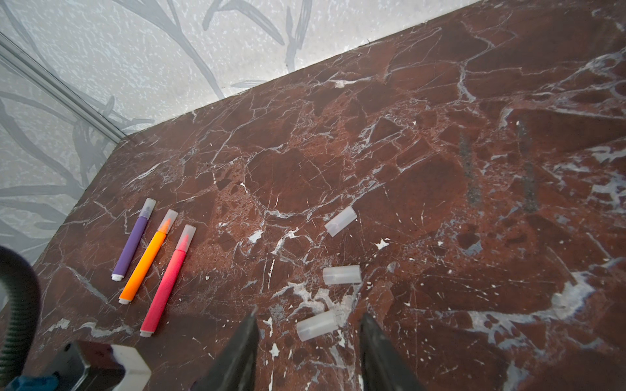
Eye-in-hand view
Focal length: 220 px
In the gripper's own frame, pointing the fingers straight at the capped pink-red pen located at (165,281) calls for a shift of 18.6cm left and 13.3cm down.
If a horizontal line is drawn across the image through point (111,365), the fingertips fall above it.
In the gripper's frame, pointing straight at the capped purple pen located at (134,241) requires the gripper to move down.
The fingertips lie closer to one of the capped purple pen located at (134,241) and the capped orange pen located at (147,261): the capped orange pen.
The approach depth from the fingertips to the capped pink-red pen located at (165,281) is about 14.8cm.
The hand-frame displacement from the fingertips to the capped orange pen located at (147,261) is 23.7cm left, 13.7cm down and 18.7cm forward.
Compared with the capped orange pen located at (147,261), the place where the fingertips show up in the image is lower.
